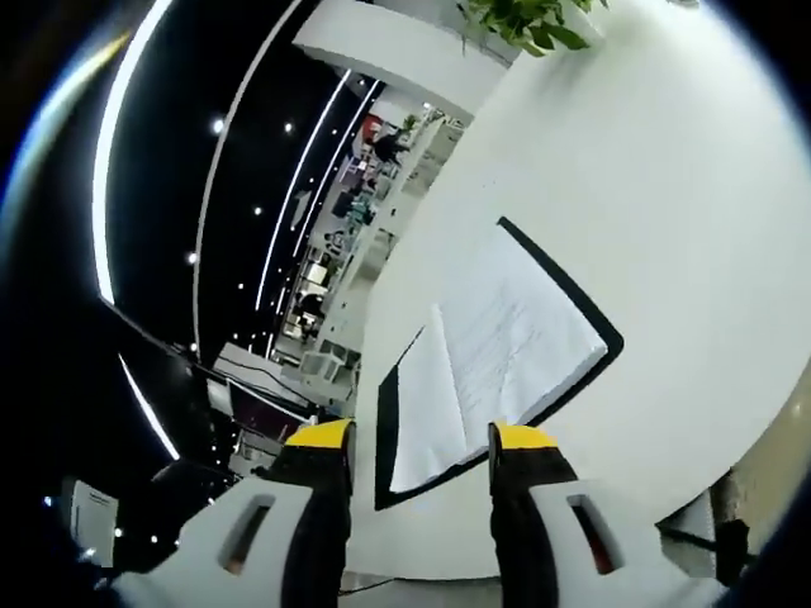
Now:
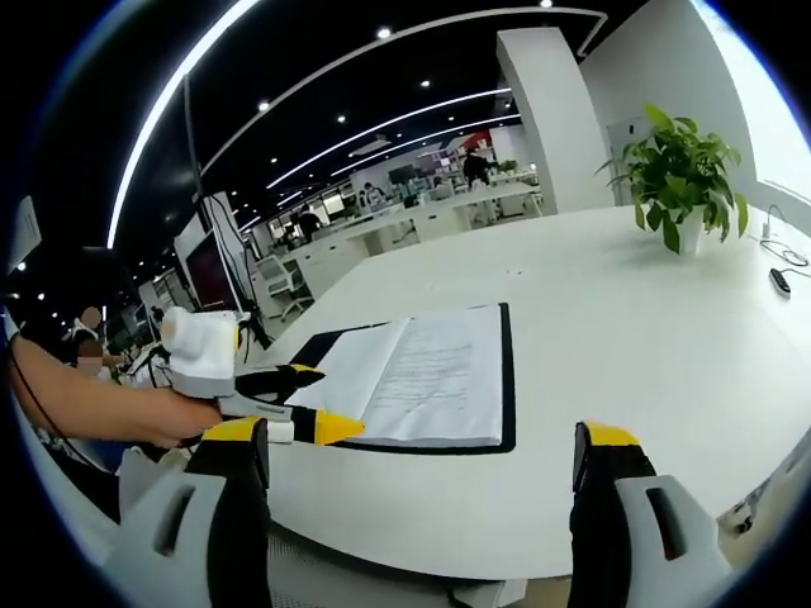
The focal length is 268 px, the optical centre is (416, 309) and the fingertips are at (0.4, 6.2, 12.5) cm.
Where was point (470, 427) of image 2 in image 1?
[566, 355]
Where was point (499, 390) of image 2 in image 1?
[563, 295]
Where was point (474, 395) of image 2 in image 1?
[546, 322]
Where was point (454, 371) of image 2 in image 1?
[510, 317]
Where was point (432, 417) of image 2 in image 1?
[525, 377]
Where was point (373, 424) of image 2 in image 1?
[478, 428]
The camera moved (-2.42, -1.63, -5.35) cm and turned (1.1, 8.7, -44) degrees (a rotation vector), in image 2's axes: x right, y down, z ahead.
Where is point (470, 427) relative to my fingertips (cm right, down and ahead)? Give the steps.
In image 1: (566, 355)
Lens distortion: too large to triangulate
Estimated depth: about 26.9 cm
Right of the camera: about 6.0 cm
Down from the camera: about 13.0 cm
From the fingertips = (right, down, depth) - fingertips = (6.0, 13.0, 26.9) - (0.4, 6.2, 12.5) = (5.6, 6.8, 14.4) cm
Between the fingers? no
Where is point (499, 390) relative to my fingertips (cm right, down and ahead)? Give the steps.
In image 1: (563, 295)
Lens distortion: too large to triangulate
Estimated depth: about 30.5 cm
Right of the camera: about 10.2 cm
Down from the camera: about 9.9 cm
From the fingertips = (right, down, depth) - fingertips = (10.2, 9.9, 30.5) - (0.4, 6.2, 12.5) = (9.8, 3.7, 18.0) cm
Between the fingers? no
